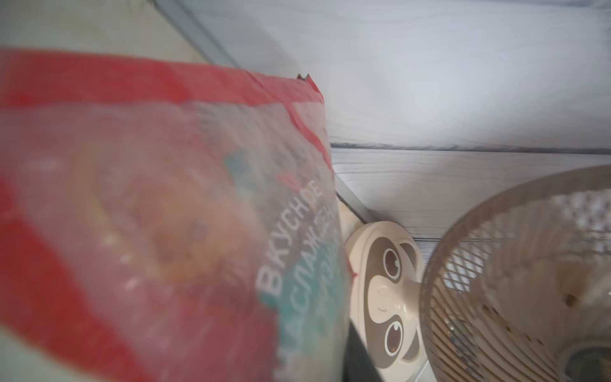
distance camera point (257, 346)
roughly 47 mm
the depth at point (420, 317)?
roughly 203 mm
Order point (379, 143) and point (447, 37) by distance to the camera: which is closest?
point (447, 37)
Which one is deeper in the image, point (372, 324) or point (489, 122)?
point (372, 324)
